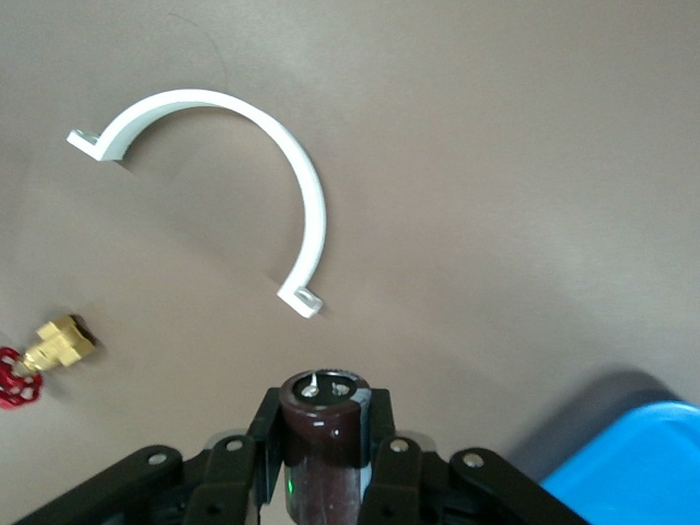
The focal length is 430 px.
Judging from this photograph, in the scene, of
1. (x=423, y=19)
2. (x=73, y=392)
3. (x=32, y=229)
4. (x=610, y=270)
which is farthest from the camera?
(x=73, y=392)

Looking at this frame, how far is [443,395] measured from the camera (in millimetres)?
320

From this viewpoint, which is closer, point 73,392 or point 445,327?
point 445,327

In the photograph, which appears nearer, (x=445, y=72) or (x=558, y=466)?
(x=445, y=72)

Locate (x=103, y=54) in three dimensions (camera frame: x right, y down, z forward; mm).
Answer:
(-168, -143, 283)

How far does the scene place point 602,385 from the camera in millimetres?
306

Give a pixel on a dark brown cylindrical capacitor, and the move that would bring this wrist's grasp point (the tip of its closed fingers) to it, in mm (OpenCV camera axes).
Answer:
[324, 436], offset (1, -11, -36)

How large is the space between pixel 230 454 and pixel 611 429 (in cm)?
27.1

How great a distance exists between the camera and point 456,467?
10.8 cm

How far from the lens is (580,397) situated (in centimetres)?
31.0

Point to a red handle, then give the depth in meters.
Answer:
(10, 388), 0.319 meters

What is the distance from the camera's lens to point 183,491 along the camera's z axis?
107mm

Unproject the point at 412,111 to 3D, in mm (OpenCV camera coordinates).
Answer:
(38, -101, 274)

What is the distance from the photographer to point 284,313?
31.5 cm

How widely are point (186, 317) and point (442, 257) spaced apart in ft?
0.646

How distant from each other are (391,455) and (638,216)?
255 mm

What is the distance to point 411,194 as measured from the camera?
0.940 feet

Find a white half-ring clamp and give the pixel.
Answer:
[295,164]

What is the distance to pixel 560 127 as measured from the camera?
26.8 cm

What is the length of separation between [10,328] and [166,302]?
0.139 metres
